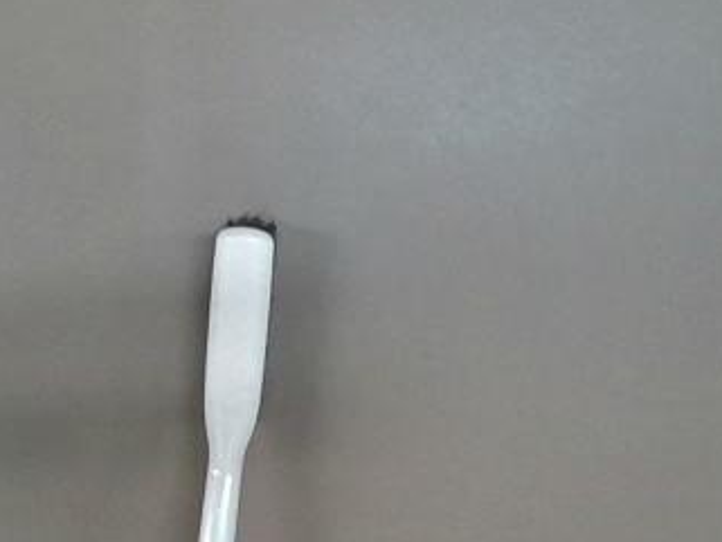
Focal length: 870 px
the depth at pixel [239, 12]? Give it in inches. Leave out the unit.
23.5
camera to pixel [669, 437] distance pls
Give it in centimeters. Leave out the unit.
64.3
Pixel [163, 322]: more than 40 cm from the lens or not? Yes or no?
yes
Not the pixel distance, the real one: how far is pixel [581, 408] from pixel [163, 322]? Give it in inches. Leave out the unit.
12.2
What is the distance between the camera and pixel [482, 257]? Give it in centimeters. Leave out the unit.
62.2
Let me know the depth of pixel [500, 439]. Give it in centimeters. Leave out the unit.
63.9
